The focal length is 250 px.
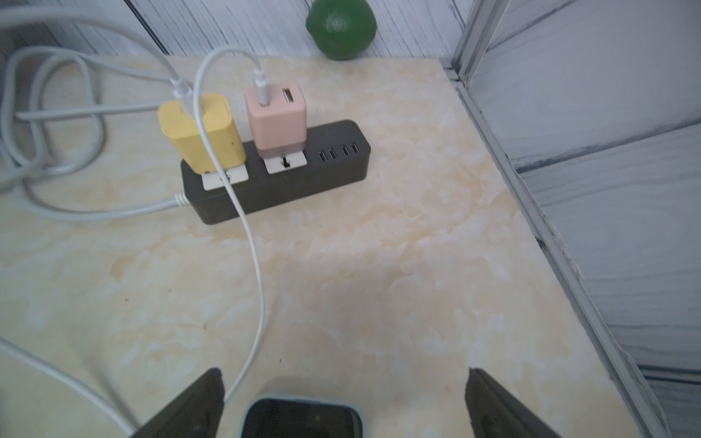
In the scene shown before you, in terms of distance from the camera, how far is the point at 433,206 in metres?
0.237

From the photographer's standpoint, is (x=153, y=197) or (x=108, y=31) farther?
(x=108, y=31)

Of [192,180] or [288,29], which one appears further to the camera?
[288,29]

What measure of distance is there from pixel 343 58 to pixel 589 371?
0.370m

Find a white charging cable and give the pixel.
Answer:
[261, 284]

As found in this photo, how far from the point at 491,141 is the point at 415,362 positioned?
266mm

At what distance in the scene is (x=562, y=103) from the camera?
0.836 feet

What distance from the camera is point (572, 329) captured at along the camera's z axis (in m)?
0.197

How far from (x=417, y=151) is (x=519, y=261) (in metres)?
0.140

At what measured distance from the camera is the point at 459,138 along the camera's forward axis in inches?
11.29

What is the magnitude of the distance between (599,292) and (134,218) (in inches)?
16.66

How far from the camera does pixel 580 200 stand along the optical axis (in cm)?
24.7

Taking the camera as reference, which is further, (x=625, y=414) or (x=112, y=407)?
(x=625, y=414)

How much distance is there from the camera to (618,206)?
221mm

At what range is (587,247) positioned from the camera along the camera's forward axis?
0.244 m

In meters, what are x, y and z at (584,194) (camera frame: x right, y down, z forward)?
(0.236, -0.035, 0.243)

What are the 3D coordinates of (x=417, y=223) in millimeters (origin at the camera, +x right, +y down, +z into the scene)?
(65, -6, 225)

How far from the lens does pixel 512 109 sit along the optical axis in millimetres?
305
